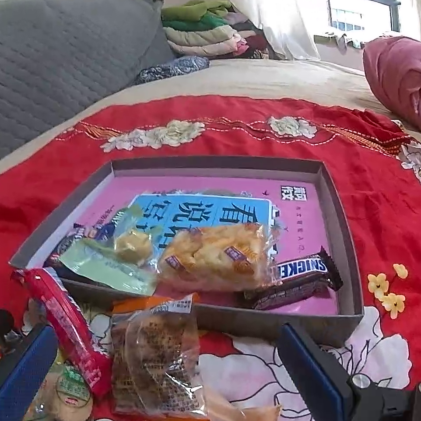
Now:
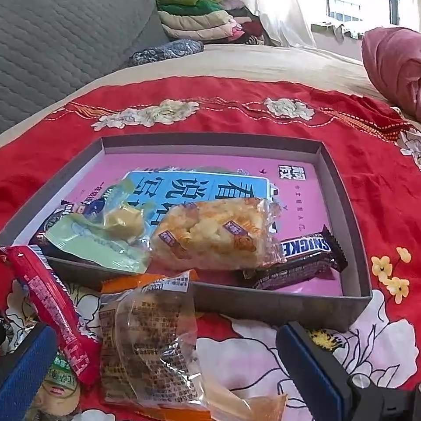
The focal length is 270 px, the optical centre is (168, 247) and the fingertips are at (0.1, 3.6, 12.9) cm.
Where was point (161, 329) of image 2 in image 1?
[167, 346]
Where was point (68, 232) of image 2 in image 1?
[81, 255]
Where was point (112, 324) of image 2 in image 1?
[123, 342]
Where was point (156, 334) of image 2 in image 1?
[162, 351]
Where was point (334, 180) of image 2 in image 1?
[333, 200]
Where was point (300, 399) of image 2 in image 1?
[295, 409]
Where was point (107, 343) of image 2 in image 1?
[118, 359]
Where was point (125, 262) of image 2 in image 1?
[134, 284]
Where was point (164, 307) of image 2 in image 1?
[169, 327]
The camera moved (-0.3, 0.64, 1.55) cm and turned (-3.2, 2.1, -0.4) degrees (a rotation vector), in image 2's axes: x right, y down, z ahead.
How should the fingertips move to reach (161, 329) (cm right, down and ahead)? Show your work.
Same point in image 1: (167, 346)
Lens distortion: small
Corrected for the turn = (167, 346) rotated by (3.2, -2.1, 0.4) degrees = (157, 329)
Shift in x = 157 - 161 = -4 px, too small to triangulate
Depth ≈ 13.3 cm
Right of the camera ≈ -0.4 cm
Down from the camera ≈ 4.2 cm
Offset = (right, down, depth) - fingertips = (-0.4, 4.2, 13.3) - (0.1, 3.6, 12.9) = (-0.5, 0.6, 0.4) cm
Between the fingers? yes
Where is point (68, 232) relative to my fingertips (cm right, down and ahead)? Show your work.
Same point in image 1: (81, 255)
Lens distortion: small
Corrected for the turn = (81, 255) rotated by (3.2, -2.1, 0.4) degrees = (70, 239)
Shift in y = 239 - 232 = 7 px, too small to triangulate
Depth ≈ 19.7 cm
Right of the camera ≈ -7.7 cm
Down from the camera ≈ -1.2 cm
Offset = (right, down, depth) - fingertips = (-7.7, -1.2, 19.7) - (0.1, 3.6, 12.9) = (-7.8, -4.8, 6.8) cm
Between the fingers? no
